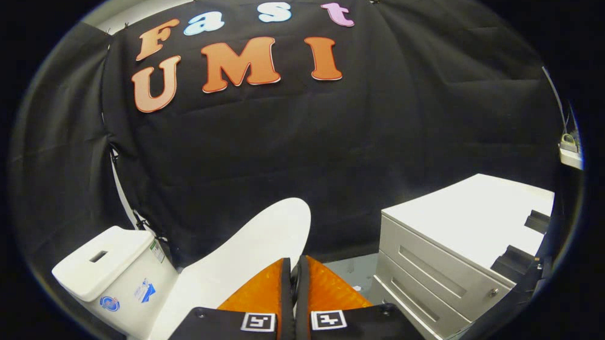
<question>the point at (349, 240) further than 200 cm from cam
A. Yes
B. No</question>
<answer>B. No</answer>
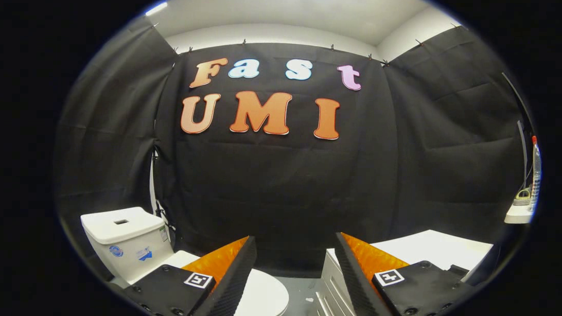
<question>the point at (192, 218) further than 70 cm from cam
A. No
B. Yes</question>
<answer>B. Yes</answer>
